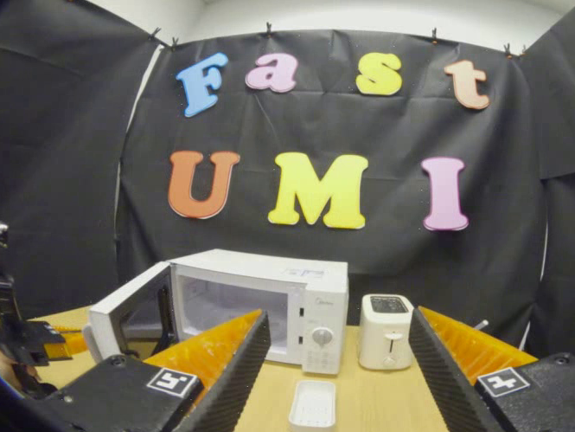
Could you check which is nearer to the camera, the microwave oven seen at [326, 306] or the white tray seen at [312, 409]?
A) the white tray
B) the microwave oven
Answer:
A) the white tray
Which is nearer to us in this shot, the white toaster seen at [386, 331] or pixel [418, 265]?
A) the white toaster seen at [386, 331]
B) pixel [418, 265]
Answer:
A) the white toaster seen at [386, 331]
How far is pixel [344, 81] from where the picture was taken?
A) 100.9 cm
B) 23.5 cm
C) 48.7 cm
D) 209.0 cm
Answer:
A) 100.9 cm
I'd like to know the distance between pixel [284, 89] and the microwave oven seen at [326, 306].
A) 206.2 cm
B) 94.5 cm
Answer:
B) 94.5 cm
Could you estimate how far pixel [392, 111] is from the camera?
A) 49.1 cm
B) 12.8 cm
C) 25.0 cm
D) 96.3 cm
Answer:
D) 96.3 cm
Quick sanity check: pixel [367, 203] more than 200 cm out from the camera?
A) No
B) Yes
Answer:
A) No
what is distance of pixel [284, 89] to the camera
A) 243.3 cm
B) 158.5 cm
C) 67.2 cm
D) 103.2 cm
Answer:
D) 103.2 cm
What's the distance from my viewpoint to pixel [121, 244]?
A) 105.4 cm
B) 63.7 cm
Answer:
A) 105.4 cm
